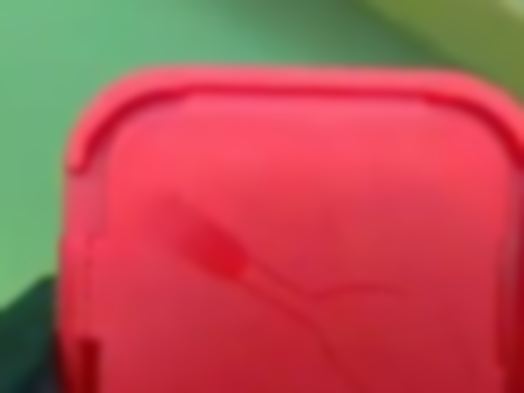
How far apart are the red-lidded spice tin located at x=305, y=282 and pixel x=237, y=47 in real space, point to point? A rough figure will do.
117 millimeters
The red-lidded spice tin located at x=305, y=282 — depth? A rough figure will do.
84 millimeters
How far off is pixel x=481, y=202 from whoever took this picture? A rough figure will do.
85 millimeters
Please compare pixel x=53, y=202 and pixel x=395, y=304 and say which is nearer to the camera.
Pixel x=395, y=304
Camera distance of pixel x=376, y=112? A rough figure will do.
86 millimeters
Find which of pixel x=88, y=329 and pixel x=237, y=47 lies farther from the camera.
Pixel x=237, y=47
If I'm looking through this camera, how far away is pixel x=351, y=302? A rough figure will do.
84 millimeters
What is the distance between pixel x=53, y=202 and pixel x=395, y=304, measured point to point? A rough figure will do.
132 millimeters
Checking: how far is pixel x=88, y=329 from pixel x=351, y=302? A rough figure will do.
25 millimeters
